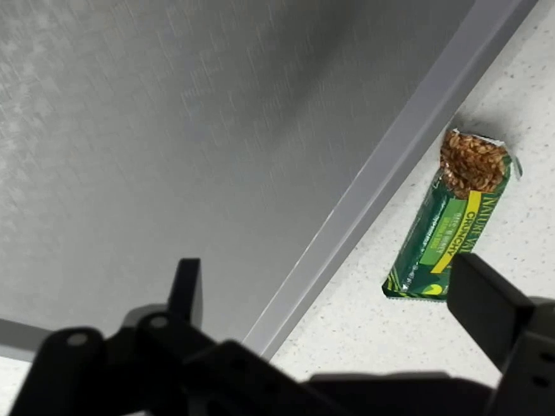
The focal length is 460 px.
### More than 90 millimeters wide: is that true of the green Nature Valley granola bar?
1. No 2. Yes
1

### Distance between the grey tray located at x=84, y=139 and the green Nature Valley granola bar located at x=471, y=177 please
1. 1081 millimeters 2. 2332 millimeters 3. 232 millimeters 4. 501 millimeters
3

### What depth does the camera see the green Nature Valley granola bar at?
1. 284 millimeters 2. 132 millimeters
1

